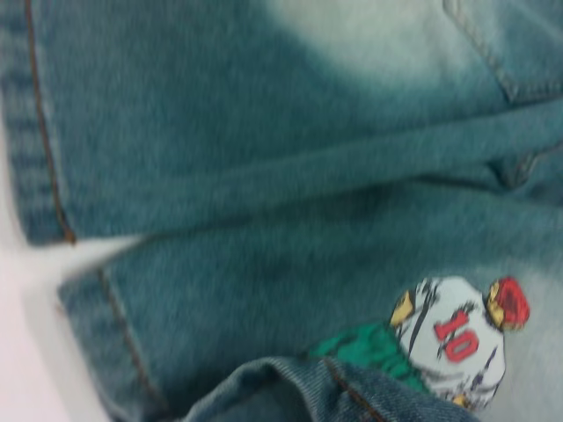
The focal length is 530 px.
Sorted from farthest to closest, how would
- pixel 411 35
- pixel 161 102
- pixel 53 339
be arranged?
1. pixel 411 35
2. pixel 161 102
3. pixel 53 339

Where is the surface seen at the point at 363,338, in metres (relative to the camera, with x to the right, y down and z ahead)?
(0.038, 0.053, 0.230)

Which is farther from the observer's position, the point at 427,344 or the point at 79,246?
the point at 427,344

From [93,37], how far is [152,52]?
0.080 feet

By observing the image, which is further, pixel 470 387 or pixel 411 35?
pixel 411 35

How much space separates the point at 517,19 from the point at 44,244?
1.001ft

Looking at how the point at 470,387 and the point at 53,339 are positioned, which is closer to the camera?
the point at 53,339

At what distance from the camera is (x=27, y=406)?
176mm

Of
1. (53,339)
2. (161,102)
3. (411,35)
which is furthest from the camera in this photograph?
(411,35)

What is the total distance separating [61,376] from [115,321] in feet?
0.080

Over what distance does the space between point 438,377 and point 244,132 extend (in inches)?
5.49

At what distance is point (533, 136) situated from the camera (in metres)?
0.269

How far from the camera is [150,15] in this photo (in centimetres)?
24.2

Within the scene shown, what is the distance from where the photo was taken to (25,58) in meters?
0.213

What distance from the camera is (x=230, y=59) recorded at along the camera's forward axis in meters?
0.251

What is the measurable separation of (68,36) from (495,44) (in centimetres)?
24.1

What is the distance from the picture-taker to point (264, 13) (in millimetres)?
267

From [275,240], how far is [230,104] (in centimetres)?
6.8

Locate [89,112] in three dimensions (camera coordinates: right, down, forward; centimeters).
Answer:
(-7.4, -4.0, 21.5)

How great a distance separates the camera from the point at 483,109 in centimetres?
29.8

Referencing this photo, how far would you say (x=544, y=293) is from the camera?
0.281 meters

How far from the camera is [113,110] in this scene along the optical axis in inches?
8.66

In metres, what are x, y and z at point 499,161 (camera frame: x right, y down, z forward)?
(0.113, -0.027, 0.273)
